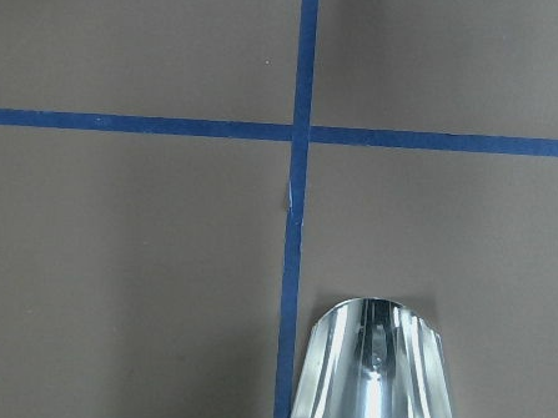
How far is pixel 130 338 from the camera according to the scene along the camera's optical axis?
356 millimetres

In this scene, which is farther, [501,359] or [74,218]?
[74,218]

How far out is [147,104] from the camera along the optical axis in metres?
0.349

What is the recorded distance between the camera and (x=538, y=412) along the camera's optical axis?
33.2 cm

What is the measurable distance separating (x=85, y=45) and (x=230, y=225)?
0.141 metres

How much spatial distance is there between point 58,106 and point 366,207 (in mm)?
196

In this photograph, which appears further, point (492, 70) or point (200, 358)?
point (200, 358)

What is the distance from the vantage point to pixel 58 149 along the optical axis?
1.167 feet

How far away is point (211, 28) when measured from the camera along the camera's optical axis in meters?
0.343

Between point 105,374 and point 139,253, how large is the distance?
0.248 feet

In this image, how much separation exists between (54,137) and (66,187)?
0.031 m

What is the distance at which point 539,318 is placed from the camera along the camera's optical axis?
33.0cm

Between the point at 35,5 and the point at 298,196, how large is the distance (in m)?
0.199

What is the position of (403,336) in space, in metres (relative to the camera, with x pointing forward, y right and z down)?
(0.323, 0.070, 0.071)

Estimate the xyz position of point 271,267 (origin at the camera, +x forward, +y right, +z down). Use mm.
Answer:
(345, -4, 35)

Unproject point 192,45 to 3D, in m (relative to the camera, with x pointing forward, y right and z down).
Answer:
(0.344, -0.052, -0.098)

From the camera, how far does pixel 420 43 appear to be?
33.0cm

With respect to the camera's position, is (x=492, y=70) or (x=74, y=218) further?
(x=74, y=218)

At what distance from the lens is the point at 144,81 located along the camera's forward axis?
0.348 meters

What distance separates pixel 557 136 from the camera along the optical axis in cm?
32.5

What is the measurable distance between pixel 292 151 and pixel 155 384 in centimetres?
16.2
